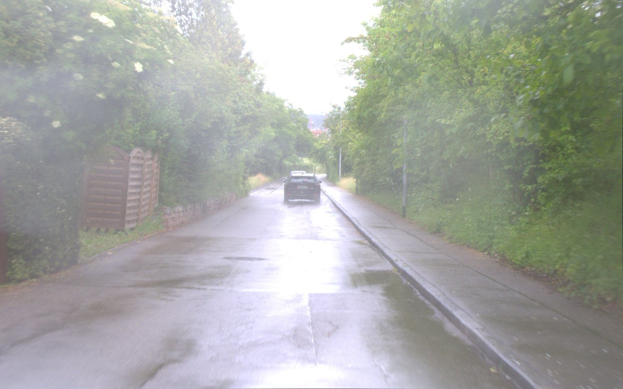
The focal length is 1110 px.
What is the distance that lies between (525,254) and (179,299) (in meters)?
6.20

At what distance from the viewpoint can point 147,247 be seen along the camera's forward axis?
69.6 feet

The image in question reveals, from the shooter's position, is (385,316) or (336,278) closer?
(385,316)

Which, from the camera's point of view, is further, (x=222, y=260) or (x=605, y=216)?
(x=222, y=260)

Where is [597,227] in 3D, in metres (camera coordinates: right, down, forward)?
(3.91, 0.50, 15.11)

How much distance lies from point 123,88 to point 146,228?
9.47 meters

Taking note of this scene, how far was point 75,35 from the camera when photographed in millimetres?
15368

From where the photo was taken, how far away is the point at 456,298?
12972 millimetres

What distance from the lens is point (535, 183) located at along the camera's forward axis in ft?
62.2

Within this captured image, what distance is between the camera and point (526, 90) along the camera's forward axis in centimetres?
1652

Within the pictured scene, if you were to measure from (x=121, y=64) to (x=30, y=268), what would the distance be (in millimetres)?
3152

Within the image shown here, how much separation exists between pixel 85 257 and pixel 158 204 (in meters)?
10.7

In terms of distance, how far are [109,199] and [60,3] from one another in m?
9.05

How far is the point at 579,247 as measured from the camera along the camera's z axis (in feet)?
48.7

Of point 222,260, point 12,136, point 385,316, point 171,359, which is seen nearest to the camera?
point 171,359

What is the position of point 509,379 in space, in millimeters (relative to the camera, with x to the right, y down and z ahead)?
(1528, 1434, 8506)

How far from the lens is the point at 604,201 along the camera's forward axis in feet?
52.3

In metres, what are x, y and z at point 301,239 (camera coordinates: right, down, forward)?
(-0.19, 1.10, 25.36)

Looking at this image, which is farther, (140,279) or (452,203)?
(452,203)

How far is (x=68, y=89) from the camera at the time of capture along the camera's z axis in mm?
15507

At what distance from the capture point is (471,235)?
2196 cm

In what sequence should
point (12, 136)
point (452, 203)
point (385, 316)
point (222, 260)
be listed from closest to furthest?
1. point (385, 316)
2. point (12, 136)
3. point (222, 260)
4. point (452, 203)

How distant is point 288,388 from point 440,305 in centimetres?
552
